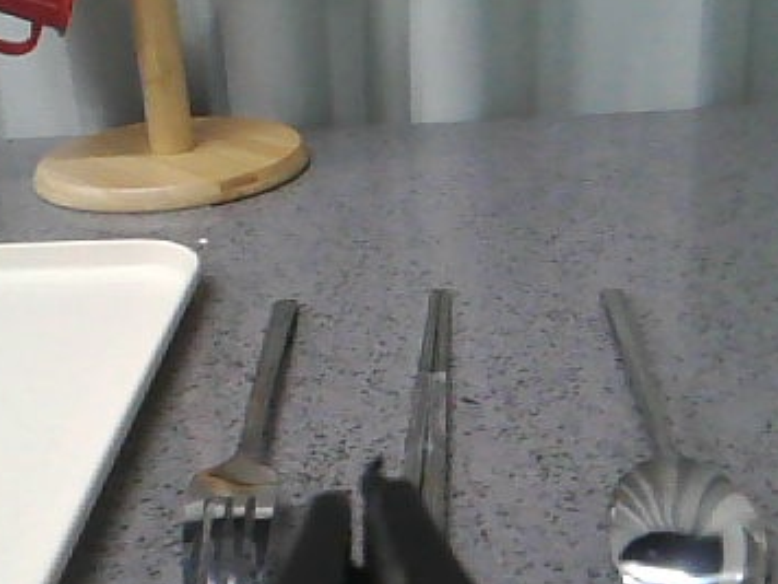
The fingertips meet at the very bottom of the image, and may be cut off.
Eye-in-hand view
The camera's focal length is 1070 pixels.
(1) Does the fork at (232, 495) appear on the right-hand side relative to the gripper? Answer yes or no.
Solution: no
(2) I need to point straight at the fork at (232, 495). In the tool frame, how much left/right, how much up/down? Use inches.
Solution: left by 1.3 in and down by 3.2 in
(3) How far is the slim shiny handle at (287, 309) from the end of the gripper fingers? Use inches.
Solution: 11.9 in
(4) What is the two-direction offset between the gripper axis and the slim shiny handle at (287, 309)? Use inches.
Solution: left by 1.1 in and down by 3.5 in
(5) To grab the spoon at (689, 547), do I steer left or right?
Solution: right
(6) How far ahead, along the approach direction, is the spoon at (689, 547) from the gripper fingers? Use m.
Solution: 0.123 m
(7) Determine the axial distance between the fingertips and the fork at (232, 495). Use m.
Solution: 0.144 m
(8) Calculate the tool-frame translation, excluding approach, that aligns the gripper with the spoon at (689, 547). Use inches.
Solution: right by 3.1 in and down by 3.3 in
